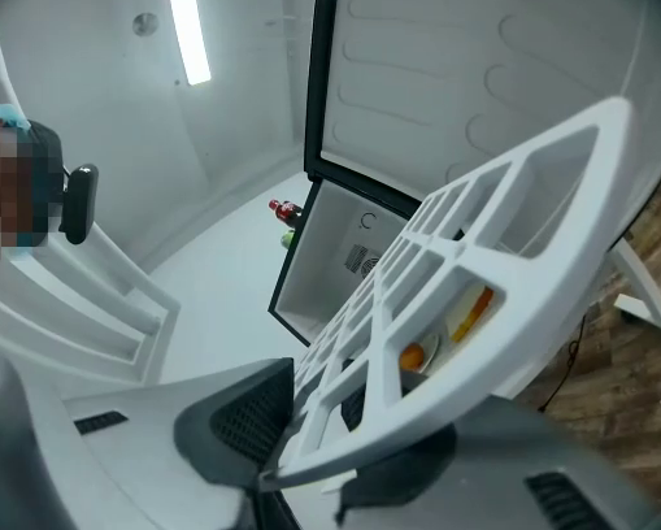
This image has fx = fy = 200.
* **distance camera to the fridge seen at (352, 255):** 23.1 in
* **deeper of the spot at pixel (308, 172) and the spot at pixel (373, 129):** the spot at pixel (308, 172)
* **viewer distance to the spot at pixel (329, 285):** 25.5 in
* **straight-line distance the spot at pixel (214, 317) to the fridge seen at (352, 255):** 37.1 in
